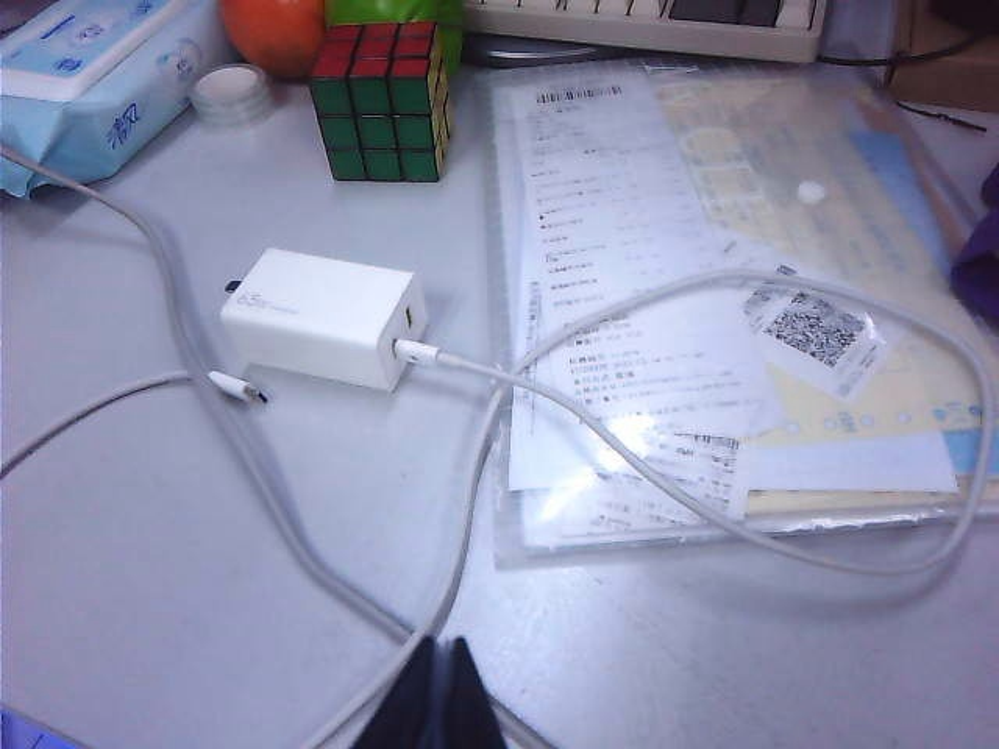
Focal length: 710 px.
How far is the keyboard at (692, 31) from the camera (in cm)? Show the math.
Actual span ≈ 20.2 cm
Edge pixels: (473, 31), (820, 31)
Span in the image = 820 - 473 = 347 px
Depth = focal length · actual span / span in the image = 710 · 20.2 / 347 = 41.3 cm
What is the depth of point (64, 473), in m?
0.269
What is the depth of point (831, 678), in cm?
20.8
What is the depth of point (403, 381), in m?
0.288
